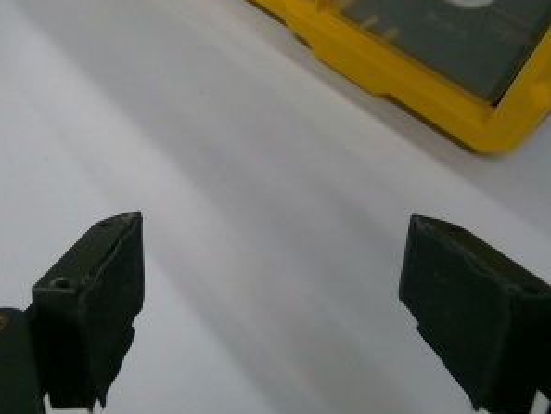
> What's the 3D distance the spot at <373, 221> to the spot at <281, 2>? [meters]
around 0.157 m
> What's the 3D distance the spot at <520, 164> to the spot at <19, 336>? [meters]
around 0.239 m
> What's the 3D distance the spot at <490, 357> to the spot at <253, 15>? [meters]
around 0.269 m
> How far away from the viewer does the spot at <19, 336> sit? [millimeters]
around 58 mm
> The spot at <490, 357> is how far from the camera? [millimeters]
around 77 mm
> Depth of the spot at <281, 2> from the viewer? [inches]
around 10.3 in
